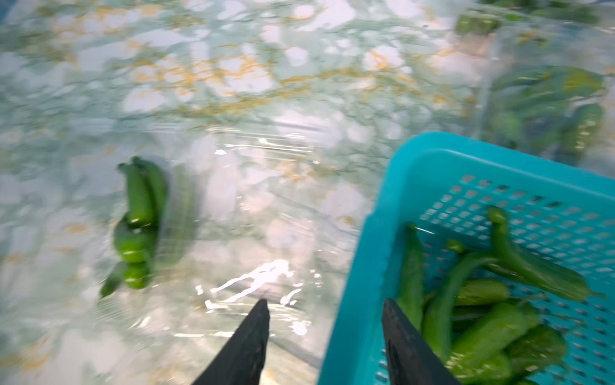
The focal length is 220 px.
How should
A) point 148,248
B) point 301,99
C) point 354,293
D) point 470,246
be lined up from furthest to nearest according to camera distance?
point 301,99 → point 148,248 → point 470,246 → point 354,293

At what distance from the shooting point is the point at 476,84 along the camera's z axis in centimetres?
26.9

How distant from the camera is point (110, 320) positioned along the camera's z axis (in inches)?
8.41

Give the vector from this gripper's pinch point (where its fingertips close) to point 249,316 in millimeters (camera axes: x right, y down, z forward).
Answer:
(-26, -7, -17)

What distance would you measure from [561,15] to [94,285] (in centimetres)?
56.4

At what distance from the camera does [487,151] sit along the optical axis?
0.432 feet

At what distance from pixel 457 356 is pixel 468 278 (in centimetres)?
5.3

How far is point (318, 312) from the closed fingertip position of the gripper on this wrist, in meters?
0.126

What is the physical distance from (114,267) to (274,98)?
0.818ft

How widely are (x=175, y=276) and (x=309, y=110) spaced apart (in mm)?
227

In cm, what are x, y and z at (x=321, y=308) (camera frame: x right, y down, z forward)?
(0.3, 10.8, 20.7)

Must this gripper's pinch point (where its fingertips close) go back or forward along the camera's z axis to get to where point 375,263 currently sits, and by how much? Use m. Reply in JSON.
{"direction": "forward", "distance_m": 0.025}

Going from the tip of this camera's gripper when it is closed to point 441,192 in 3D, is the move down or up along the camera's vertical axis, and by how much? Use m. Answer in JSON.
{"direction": "up", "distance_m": 0.047}

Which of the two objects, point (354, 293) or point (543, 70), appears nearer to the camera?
point (354, 293)

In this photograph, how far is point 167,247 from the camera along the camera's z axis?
0.758 feet

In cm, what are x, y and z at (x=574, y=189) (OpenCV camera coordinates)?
(14.8, 0.1, 12.4)

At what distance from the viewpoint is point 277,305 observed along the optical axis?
0.687ft

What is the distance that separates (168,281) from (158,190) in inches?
3.69

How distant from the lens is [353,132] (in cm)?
25.8

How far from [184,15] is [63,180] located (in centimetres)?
26.6

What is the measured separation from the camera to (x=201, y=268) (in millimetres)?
223

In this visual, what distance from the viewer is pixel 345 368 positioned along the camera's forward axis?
0.107 m

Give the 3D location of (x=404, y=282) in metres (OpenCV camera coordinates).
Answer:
(0.062, 0.064, 0.157)

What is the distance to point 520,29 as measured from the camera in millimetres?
233

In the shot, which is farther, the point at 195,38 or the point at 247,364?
the point at 195,38

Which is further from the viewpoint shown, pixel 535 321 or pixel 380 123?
pixel 380 123

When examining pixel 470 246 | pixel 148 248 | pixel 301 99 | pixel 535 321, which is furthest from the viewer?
pixel 301 99
